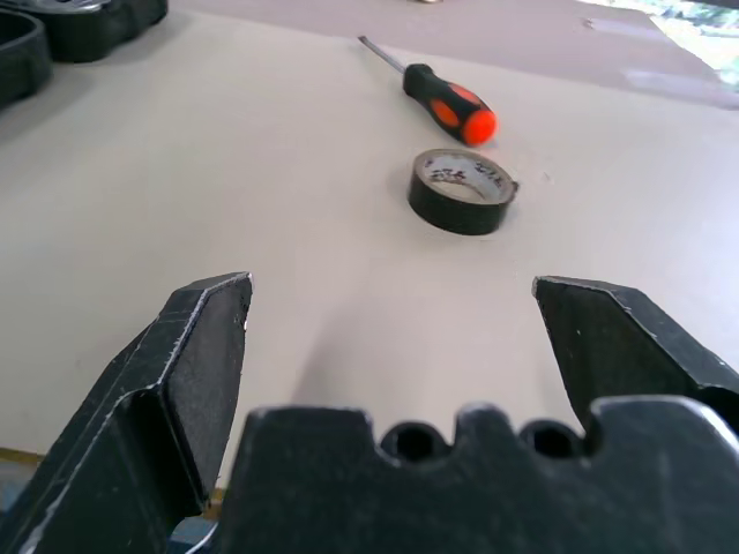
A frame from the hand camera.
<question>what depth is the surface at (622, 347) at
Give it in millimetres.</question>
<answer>73 millimetres</answer>
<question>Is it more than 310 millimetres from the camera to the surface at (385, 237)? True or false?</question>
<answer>False</answer>
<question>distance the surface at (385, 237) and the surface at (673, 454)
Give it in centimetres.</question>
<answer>16.5 centimetres</answer>
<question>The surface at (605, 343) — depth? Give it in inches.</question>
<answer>3.0 inches</answer>
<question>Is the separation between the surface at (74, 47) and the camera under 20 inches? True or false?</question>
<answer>True</answer>
